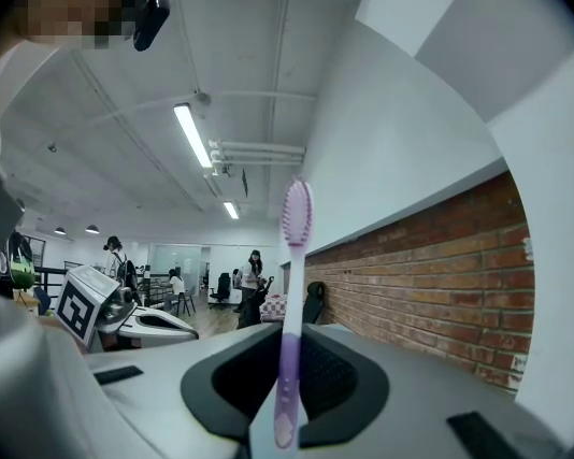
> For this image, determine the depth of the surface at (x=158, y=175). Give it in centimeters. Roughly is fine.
314 centimeters.
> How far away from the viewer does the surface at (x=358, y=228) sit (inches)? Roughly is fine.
32 inches.
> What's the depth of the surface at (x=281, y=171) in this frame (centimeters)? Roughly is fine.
293 centimeters.
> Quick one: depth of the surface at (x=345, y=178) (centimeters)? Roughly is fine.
97 centimeters.
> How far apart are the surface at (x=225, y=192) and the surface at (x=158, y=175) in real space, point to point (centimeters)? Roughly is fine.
180 centimeters.
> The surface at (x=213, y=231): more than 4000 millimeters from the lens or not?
Yes.
